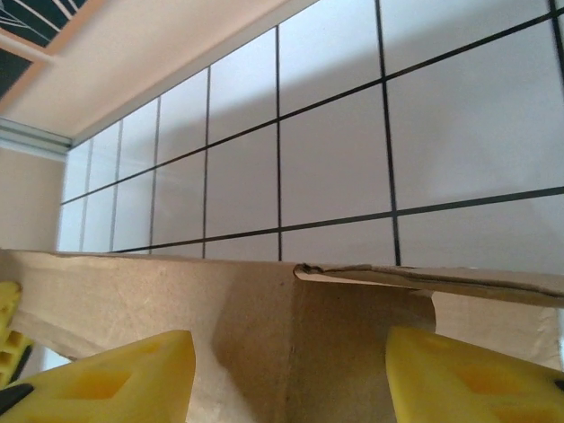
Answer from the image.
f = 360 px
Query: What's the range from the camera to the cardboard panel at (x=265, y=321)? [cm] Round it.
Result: 9
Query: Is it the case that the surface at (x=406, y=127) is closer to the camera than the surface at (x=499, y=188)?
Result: No
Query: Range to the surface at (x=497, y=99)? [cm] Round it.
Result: 21
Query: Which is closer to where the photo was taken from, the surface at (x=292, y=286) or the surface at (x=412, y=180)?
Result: surface at (x=292, y=286)
